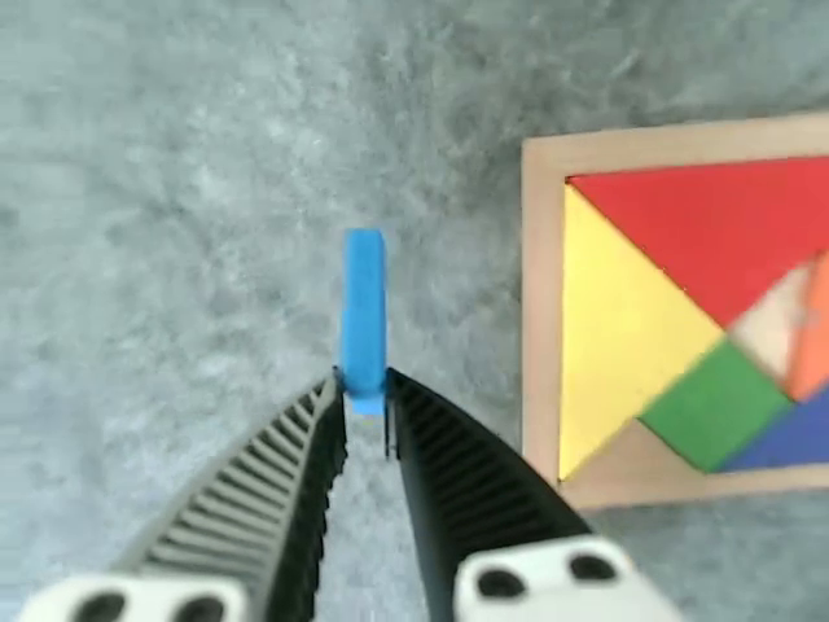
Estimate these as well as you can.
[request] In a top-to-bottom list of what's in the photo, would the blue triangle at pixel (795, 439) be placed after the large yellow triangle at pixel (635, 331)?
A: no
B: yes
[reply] B
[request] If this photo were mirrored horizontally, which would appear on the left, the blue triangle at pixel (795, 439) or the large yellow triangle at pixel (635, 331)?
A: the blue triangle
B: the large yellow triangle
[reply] A
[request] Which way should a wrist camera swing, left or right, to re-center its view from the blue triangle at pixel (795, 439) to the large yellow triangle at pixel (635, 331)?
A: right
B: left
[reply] B
